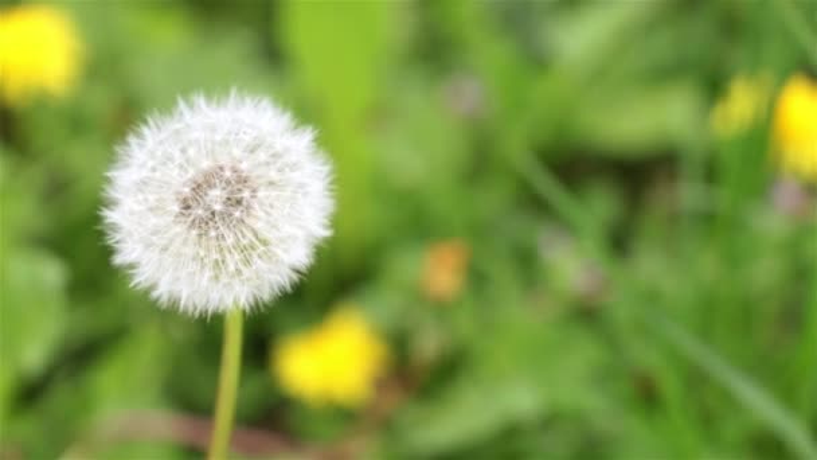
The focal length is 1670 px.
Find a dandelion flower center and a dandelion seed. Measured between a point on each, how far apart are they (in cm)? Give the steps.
Dandelion flower center: pixel (217, 199), depth ~ 31.8 cm
Dandelion seed: pixel (217, 203), depth ~ 31.7 cm
Offset in the image plane ~ 0.1 cm
Depth offset = 31.8 - 31.7 = 0.1 cm
Total distance = sqrt(offset in the image plane**2 + depth offset**2) = sqrt(0.1**2 + 0.1**2) = 0.1 cm
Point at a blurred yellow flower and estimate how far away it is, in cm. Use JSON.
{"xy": [332, 361], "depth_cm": 50.4}
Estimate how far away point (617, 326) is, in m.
0.491
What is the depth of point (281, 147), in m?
0.330
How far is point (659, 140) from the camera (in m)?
0.612
